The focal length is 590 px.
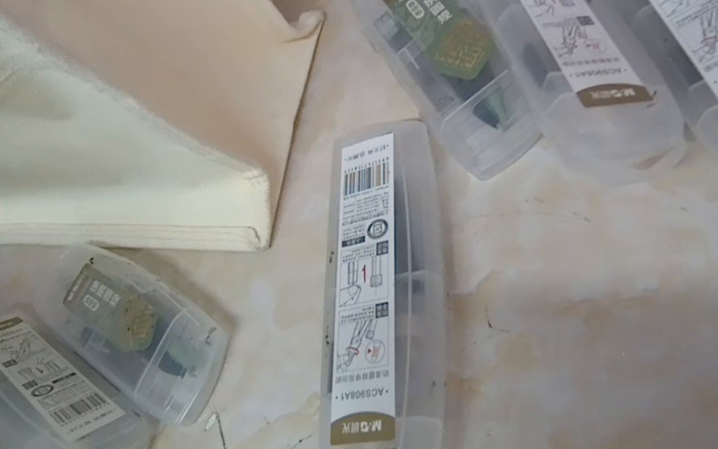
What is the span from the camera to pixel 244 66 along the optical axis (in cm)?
28.4

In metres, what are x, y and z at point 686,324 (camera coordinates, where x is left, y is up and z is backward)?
(-0.100, -0.028, -0.176)

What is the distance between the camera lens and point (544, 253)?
20.9 centimetres

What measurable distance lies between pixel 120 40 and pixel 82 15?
1.6 cm

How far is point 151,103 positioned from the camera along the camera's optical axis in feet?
0.764

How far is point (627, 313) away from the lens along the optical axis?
0.610 feet

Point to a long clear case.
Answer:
(383, 311)

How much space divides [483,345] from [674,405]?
0.062 metres

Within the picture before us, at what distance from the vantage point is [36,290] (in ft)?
1.158

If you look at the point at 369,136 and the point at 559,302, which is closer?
the point at 559,302

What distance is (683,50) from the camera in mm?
192

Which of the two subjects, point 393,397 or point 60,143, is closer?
point 393,397

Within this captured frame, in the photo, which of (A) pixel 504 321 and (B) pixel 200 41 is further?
(B) pixel 200 41

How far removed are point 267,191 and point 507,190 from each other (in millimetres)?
109

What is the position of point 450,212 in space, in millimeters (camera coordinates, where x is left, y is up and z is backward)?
(-37, 5, -235)

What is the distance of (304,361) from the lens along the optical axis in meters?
0.241

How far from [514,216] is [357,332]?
7.1cm

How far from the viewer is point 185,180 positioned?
0.282m
